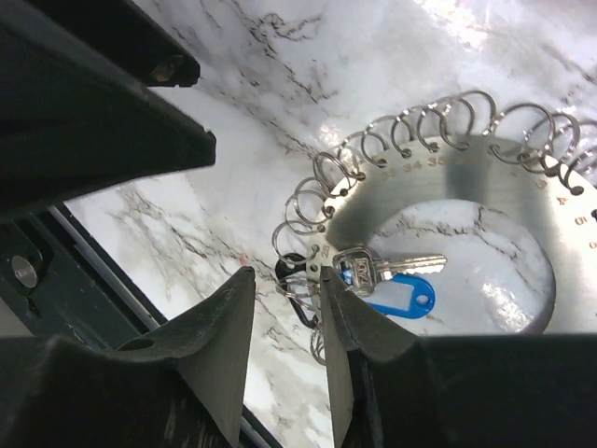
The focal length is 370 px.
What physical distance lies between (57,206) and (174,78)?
177mm

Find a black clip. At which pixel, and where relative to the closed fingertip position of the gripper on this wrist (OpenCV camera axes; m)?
(298, 281), offset (0.005, 0.012, 0.059)

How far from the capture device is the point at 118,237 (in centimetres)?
26.0

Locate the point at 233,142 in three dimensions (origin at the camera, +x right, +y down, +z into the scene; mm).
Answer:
(-36, -45, 196)

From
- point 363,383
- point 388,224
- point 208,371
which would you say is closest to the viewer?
point 363,383

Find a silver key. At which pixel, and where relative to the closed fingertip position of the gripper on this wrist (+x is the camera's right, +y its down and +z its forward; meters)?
(419,264), offset (0.063, -0.001, 0.028)

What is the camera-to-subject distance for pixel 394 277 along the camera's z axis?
18.1cm

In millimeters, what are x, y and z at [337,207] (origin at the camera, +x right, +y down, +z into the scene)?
(18, -9, 181)

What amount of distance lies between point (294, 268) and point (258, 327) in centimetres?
5.4

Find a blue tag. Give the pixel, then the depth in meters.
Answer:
(401, 298), 0.183 meters

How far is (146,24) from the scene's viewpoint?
0.147 m

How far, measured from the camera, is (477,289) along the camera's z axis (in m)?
0.170

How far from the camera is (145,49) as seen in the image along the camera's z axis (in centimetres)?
15.3

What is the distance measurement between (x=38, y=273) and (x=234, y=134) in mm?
236

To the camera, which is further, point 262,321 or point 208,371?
point 262,321

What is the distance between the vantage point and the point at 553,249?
0.491ft

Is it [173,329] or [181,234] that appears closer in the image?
[173,329]

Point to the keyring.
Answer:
(484,168)

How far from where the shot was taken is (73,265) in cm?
29.5

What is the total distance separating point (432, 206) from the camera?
0.544 feet

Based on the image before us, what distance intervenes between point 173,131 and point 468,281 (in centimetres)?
14.3
